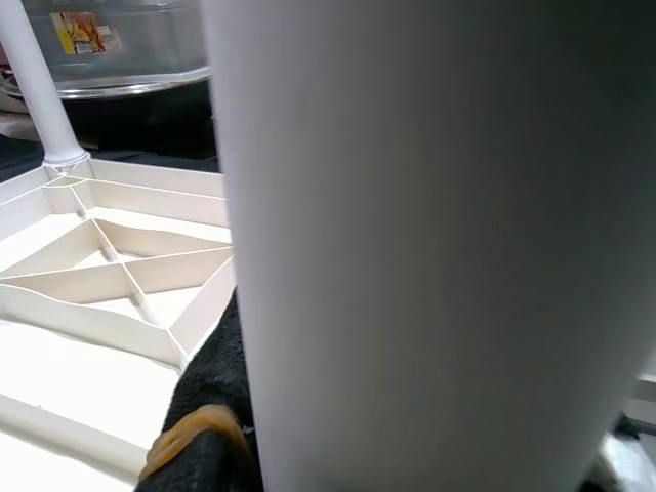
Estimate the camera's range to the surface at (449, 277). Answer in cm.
5 centimeters
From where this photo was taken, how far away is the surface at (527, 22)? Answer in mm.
39 millimeters
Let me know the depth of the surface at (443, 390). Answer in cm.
5 centimeters
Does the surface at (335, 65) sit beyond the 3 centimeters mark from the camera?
Yep
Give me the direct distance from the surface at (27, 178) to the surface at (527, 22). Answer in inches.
16 inches
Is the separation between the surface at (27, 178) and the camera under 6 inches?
Nope
